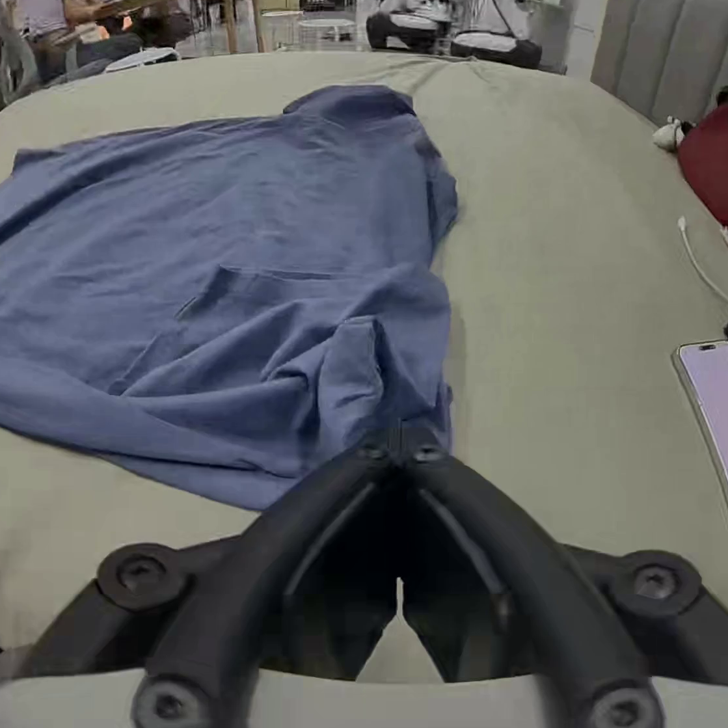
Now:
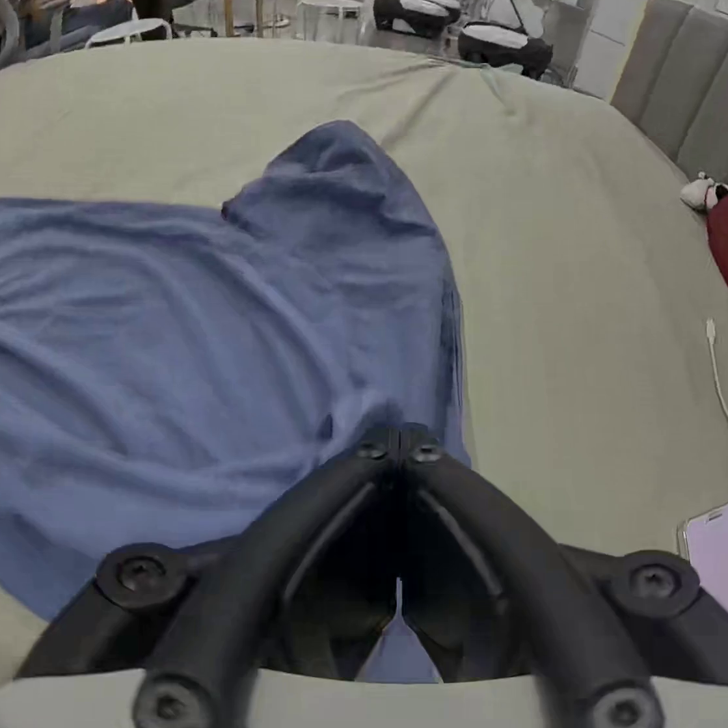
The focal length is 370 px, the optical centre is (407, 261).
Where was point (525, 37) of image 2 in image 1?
[513, 40]
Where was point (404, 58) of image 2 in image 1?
[397, 58]
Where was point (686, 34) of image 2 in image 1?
[644, 5]
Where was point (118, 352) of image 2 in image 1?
[183, 238]
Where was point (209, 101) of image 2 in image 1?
[236, 95]
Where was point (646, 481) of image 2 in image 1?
[632, 317]
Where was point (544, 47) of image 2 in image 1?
[533, 48]
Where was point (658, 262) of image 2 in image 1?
[628, 181]
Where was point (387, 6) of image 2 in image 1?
[379, 25]
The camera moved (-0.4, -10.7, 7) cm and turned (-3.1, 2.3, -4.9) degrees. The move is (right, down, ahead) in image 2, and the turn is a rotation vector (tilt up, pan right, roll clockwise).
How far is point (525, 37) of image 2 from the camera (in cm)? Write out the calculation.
In image 1: (513, 40)
Lens distortion: too large to triangulate
Depth by eye: about 231.2 cm
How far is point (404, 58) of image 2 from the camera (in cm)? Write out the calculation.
In image 1: (397, 58)
Lens distortion: too large to triangulate
Depth by eye: about 74.1 cm
